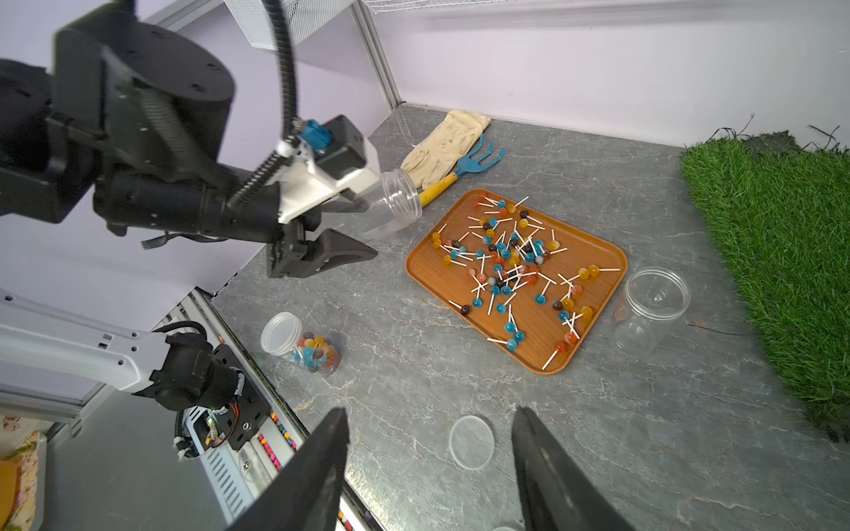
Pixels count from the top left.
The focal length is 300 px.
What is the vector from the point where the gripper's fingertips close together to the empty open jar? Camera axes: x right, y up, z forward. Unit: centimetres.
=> (21.8, 0.4, 19.9)
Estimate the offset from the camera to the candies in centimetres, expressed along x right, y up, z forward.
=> (13.1, -1.2, 49.3)
